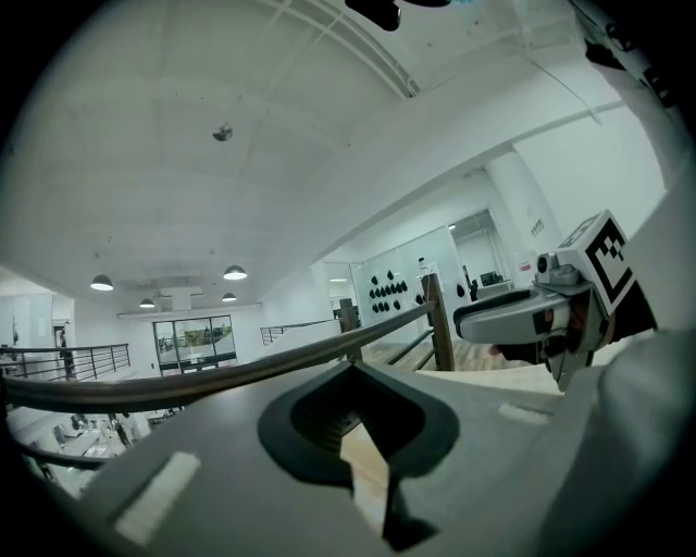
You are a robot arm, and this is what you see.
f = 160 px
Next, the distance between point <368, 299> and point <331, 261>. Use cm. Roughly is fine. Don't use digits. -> one hundred fifty-one centimetres
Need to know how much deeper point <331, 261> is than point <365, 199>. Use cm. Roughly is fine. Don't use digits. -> two hundred three centimetres
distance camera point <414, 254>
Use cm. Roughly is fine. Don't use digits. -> three hundred sixty centimetres
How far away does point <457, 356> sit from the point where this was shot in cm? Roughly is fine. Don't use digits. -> two hundred twenty centimetres
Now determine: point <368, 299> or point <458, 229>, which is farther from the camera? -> point <368, 299>
